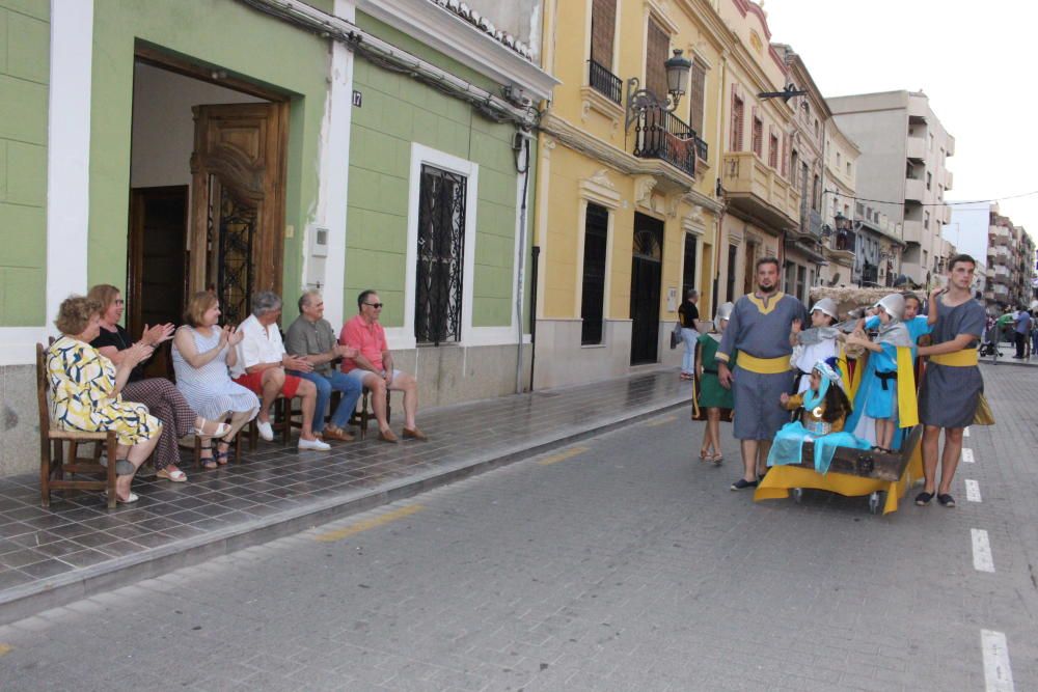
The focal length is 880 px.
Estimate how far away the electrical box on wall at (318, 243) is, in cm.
877.0
